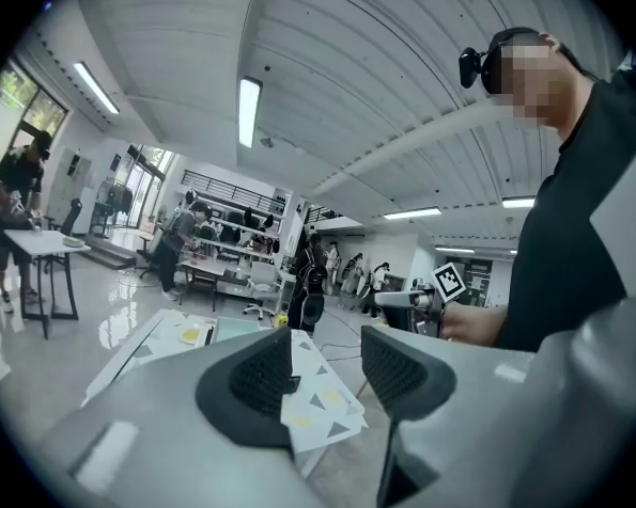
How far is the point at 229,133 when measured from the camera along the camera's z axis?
2.233 meters

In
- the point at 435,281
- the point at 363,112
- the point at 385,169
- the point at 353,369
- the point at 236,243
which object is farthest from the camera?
the point at 236,243

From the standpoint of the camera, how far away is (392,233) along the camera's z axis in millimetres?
4918

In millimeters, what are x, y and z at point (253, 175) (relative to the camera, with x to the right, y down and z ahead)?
(-1499, -1815, 3407)

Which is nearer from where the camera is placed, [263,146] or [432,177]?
[432,177]

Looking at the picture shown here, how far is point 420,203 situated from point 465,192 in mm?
990

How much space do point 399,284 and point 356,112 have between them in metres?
4.424

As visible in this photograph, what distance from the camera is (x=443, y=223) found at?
135.63 inches

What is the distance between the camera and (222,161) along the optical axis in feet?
10.071

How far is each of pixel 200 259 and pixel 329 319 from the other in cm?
283.2

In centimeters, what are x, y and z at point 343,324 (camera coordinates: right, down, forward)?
(53.7, 151.9, 326.6)

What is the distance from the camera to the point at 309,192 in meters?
3.813

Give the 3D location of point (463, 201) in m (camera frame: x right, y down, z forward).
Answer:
(2.620, -0.953, 2.225)

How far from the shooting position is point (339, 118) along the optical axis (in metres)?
1.585

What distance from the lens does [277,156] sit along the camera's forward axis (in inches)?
109.52

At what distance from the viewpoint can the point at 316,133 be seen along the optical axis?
1.950 meters

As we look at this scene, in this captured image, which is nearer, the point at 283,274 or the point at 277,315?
the point at 277,315

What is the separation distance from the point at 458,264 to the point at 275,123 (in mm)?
6387

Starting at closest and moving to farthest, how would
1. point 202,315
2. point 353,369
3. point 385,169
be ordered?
1. point 353,369
2. point 202,315
3. point 385,169

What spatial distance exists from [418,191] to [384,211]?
4.860ft

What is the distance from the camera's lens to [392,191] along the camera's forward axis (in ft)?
9.506

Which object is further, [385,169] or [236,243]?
[236,243]

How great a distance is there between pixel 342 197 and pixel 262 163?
208.7 cm
